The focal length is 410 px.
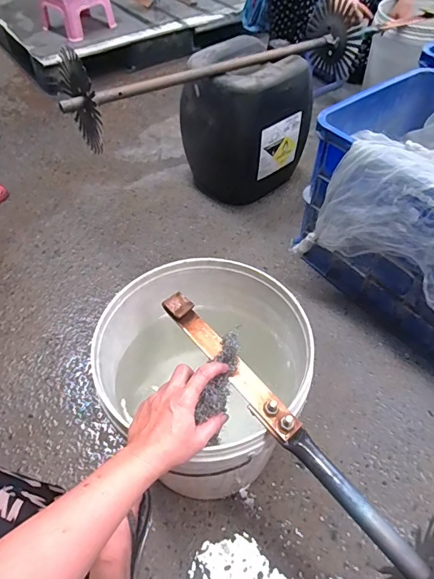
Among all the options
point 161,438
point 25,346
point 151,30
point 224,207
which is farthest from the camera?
point 151,30

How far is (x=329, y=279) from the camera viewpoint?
3.577 feet

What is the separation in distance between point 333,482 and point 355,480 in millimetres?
402

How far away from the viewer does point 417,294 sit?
2.896ft

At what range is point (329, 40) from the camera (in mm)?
1179

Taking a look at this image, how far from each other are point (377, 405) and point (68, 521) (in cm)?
69.3

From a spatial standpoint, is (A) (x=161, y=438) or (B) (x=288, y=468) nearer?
(A) (x=161, y=438)

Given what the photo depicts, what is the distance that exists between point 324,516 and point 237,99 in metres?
0.918

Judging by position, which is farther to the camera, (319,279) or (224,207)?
(224,207)

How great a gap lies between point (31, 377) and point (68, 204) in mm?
624

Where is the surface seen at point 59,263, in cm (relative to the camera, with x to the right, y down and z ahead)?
(-43.7, -7.2, 114.4)

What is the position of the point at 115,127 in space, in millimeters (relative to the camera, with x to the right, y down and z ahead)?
(-396, -630, 1612)

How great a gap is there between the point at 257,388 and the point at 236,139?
30.56 inches

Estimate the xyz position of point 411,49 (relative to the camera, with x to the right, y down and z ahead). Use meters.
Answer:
(0.662, -0.817, 1.409)

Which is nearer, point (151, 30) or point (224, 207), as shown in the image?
point (224, 207)

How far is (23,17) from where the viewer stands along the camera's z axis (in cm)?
203.3

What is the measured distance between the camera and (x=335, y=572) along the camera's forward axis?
69.4cm

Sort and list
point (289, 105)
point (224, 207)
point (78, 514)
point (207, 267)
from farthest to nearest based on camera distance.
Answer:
point (224, 207) > point (289, 105) > point (207, 267) > point (78, 514)

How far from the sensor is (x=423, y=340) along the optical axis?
95.6 centimetres

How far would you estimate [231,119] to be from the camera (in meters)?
1.039

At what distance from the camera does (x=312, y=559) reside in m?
0.706

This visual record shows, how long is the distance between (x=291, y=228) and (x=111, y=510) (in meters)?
0.981

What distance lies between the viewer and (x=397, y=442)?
2.718ft
